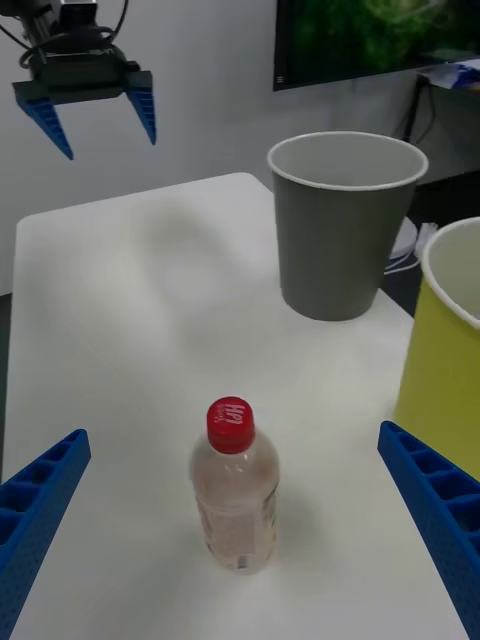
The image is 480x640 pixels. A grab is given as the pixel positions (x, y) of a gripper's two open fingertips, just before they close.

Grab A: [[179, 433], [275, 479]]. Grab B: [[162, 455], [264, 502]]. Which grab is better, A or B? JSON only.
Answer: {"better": "A", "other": "slips"}

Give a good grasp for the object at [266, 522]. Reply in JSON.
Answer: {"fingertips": [[178, 450], [287, 454]]}

